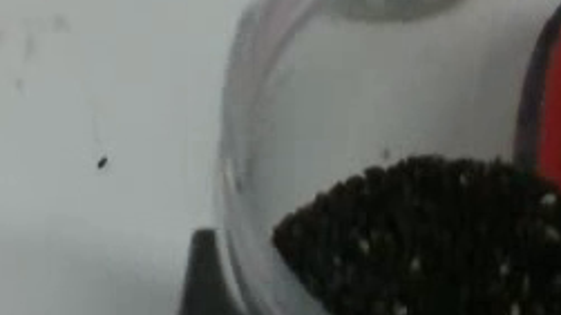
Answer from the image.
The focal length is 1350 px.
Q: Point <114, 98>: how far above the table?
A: 0.0 cm
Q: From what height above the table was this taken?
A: 30.5 cm
